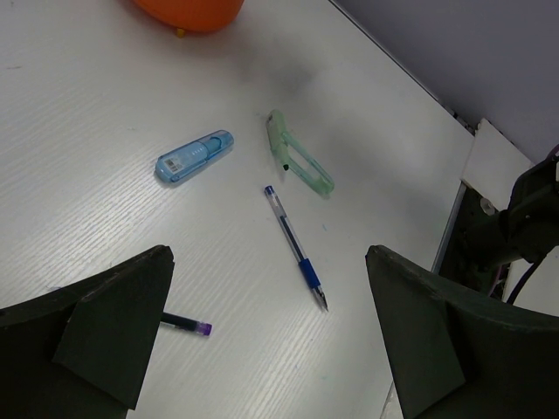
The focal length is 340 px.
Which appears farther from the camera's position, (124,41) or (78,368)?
(124,41)

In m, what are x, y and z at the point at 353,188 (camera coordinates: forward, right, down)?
(0.415, 0.086, -0.032)

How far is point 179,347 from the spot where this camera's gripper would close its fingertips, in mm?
162

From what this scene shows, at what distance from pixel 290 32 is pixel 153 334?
0.474m

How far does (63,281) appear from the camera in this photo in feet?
0.813

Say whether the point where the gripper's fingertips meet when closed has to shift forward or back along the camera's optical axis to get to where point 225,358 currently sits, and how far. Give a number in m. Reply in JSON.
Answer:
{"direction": "forward", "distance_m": 0.126}

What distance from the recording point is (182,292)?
0.924ft

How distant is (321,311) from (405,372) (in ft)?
0.758

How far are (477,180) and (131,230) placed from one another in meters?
0.503

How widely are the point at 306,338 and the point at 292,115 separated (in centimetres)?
25.9

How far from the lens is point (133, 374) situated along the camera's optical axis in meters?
0.110

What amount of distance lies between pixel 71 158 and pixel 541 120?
0.701 metres

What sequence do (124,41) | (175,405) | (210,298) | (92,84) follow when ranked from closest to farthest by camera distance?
(175,405)
(210,298)
(92,84)
(124,41)

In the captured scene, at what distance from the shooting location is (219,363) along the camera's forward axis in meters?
0.272

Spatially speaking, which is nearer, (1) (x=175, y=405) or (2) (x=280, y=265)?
(1) (x=175, y=405)

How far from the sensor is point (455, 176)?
51.8 centimetres

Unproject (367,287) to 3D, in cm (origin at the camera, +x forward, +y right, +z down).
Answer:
(36.5, 9.1, 7.8)

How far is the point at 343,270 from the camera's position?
361 millimetres

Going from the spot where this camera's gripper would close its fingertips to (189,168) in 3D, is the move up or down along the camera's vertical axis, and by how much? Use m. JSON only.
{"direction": "up", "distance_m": 0.059}

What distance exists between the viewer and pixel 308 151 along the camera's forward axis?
1.336 ft

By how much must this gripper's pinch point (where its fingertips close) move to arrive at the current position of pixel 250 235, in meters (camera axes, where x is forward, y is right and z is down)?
(0.180, -0.025, 0.004)

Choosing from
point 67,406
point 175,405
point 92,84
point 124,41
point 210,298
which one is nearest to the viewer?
point 67,406

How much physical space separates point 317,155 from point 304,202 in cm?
7.0

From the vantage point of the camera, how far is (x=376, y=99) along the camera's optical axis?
0.509m

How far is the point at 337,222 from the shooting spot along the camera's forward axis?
1.257ft

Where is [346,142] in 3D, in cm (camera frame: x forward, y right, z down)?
(44.2, 8.3, -9.3)

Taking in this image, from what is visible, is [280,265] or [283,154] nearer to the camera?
[280,265]
